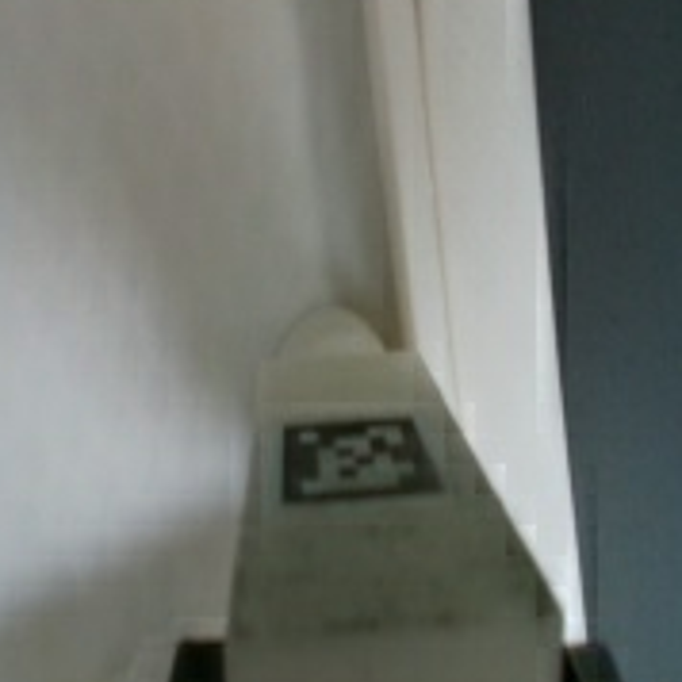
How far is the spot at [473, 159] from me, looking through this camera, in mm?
about 118 mm
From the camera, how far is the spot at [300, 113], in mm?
about 139 mm
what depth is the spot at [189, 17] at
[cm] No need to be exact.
about 14 cm
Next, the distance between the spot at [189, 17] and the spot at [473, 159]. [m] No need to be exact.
about 0.07 m
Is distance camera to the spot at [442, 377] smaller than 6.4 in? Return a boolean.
true
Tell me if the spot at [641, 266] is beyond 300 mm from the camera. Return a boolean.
false
